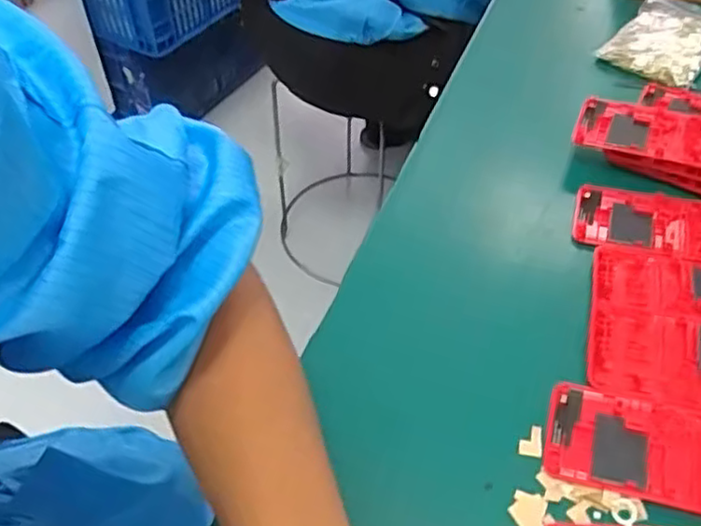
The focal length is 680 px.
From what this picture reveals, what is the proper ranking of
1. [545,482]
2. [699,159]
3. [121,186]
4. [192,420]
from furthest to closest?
[699,159], [545,482], [192,420], [121,186]

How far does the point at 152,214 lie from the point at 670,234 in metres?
0.385

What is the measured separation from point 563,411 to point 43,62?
0.327 metres

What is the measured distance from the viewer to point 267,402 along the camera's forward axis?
0.332 meters

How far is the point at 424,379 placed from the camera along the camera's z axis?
631 millimetres

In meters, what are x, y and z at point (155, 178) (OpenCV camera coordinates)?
(-0.083, -0.036, 0.295)

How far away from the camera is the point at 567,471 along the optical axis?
1.226 feet

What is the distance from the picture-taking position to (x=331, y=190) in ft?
5.547

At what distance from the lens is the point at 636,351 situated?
421mm

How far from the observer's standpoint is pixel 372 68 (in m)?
0.991

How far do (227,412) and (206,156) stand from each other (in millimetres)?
135

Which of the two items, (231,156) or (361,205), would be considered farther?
(361,205)

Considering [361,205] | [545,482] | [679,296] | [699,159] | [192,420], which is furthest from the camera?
[361,205]

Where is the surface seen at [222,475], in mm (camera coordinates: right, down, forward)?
(-59, 98, 321)

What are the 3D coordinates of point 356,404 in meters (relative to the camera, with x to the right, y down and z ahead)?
(0.005, 0.130, 0.629)

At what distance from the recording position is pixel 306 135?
1669mm

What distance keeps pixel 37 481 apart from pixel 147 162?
10.32 inches

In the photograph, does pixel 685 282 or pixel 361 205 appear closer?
pixel 685 282

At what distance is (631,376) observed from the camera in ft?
1.349

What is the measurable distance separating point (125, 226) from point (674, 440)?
316 millimetres

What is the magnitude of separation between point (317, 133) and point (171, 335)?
138.7cm

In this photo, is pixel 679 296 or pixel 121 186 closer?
pixel 121 186

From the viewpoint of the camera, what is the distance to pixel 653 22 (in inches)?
26.55
